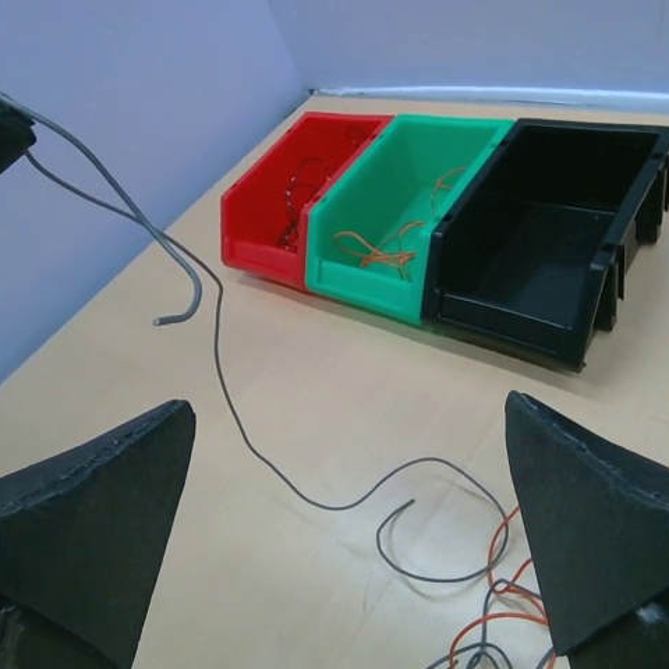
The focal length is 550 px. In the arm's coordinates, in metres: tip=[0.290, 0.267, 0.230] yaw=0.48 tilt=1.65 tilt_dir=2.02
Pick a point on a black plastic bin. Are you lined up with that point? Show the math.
Black plastic bin: at (533, 251)
Going straight down, the gripper lands at: (492, 638)
Error right in the picture ~ 0.082 m
Error up in the picture ~ 0.274 m
Picture right, in the arm's axes = (cos(yaw), sin(yaw)) = (cos(0.48), sin(0.48)) = (0.887, 0.462)
Picture up, in the arm's axes = (-sin(yaw), cos(yaw)) = (-0.462, 0.887)
Move = error right * picture right + error up * picture up = 0.082 * (0.887, 0.462) + 0.274 * (-0.462, 0.887) = (-0.054, 0.281) m
Goal = tip + move = (0.290, 0.267) + (-0.054, 0.281) = (0.236, 0.548) m
Distance to move = sqrt((-0.054)**2 + 0.281**2) = 0.286 m
Lined up (within 0.02 m)? 0.286 >= 0.02, so no
